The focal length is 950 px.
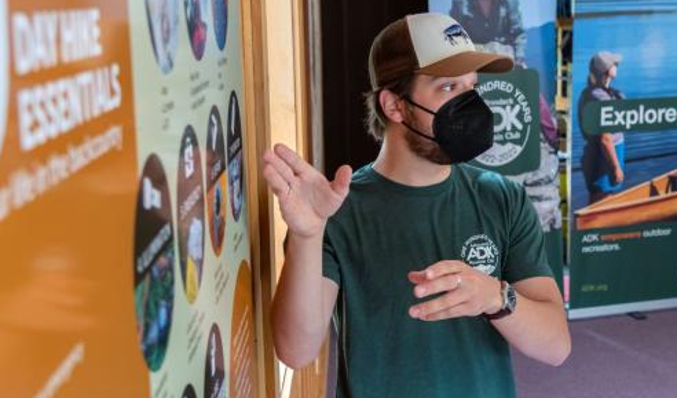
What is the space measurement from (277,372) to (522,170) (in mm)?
3394

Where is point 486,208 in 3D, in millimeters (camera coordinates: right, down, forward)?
(278, 18, 1769)

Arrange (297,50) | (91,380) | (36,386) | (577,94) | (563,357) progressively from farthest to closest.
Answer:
(577,94) > (297,50) > (563,357) > (91,380) > (36,386)

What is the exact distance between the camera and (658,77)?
5.37 meters

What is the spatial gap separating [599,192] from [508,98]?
2.59ft

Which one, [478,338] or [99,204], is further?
[478,338]

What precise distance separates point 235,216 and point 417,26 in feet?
1.89

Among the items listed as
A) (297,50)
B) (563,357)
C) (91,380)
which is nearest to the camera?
(91,380)

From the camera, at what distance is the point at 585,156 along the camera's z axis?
5368 millimetres

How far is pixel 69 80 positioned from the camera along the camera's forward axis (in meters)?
0.65

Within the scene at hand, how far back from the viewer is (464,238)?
172cm

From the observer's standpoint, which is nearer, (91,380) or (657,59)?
(91,380)

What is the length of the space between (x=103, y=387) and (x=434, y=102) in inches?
43.7

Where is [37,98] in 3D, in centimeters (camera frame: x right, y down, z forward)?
(-18, -6, 58)

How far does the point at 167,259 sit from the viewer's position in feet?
3.14

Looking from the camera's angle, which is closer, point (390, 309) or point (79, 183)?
point (79, 183)

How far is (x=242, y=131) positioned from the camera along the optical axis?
5.08 feet

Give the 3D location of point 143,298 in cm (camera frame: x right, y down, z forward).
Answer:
(-17, 9, 86)

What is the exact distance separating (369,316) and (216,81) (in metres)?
0.62

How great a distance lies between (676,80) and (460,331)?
4.17 meters

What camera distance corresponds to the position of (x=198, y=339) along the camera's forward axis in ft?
3.66

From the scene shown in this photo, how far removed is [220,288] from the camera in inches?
50.5

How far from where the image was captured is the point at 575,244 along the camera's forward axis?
5.42 metres
